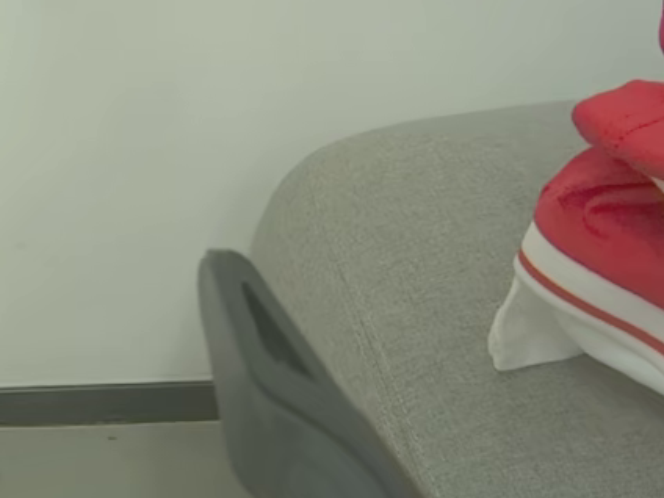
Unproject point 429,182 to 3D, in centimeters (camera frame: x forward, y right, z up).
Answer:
(46.2, 5.1, 3.8)

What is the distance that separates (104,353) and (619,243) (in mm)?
533

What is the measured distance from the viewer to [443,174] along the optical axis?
1.529 feet

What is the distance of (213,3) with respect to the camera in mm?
561

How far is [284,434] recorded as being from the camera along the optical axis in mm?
83

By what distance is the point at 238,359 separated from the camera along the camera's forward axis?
9.3 cm

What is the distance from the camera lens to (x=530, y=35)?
61.6 cm

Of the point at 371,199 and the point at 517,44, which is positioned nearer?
the point at 371,199

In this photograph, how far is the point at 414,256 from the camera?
409 mm

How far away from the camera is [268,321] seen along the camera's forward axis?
0.10m

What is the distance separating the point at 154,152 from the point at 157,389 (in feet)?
0.83

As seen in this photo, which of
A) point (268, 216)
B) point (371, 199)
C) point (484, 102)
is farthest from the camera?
point (484, 102)

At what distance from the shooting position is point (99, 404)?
735 mm

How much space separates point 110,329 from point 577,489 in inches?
19.43

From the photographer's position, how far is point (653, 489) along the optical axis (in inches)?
11.14

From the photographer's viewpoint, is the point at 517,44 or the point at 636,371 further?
the point at 517,44

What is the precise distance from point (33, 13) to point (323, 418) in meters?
0.54

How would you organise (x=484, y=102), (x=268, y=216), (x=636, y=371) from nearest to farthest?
(x=636, y=371) → (x=268, y=216) → (x=484, y=102)

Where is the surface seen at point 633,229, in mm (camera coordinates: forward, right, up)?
(276, 90, 6)

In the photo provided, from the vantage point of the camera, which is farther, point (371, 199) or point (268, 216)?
point (268, 216)

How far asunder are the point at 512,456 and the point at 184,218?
40.1cm

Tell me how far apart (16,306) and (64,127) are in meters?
0.19

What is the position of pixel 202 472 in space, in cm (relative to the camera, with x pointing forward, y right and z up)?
(71.0, -11.4, -20.6)
